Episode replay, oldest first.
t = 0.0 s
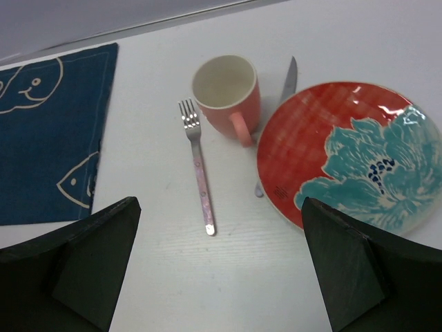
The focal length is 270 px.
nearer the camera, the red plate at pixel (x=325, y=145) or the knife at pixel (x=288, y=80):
red plate
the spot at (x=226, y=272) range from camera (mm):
340
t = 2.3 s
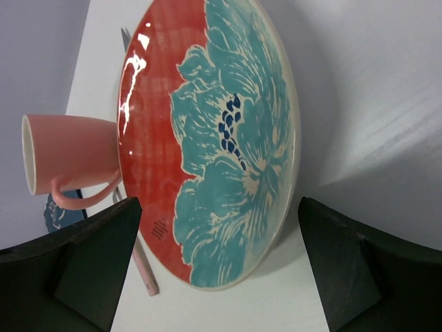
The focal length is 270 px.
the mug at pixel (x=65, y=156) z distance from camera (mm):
259
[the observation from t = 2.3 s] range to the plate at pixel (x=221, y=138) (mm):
183
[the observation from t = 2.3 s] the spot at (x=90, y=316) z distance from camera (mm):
93
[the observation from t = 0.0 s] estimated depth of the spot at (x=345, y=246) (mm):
96
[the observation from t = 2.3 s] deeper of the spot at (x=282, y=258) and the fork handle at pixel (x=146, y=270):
fork handle at pixel (x=146, y=270)
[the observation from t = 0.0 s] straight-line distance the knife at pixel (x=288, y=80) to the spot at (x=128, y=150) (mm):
281
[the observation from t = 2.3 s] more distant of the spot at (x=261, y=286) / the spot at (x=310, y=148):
spot at (x=261, y=286)
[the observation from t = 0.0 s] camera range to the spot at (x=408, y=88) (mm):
368
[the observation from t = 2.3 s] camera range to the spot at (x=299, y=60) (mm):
145
